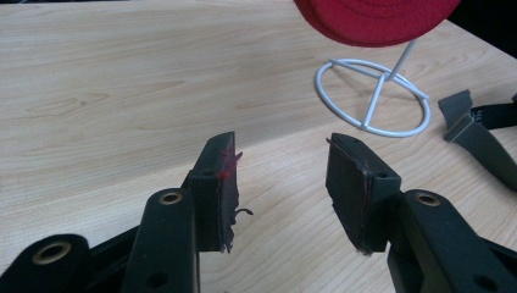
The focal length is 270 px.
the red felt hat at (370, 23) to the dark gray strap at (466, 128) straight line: 208 millimetres
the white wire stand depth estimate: 288 millimetres
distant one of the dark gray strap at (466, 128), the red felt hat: the dark gray strap
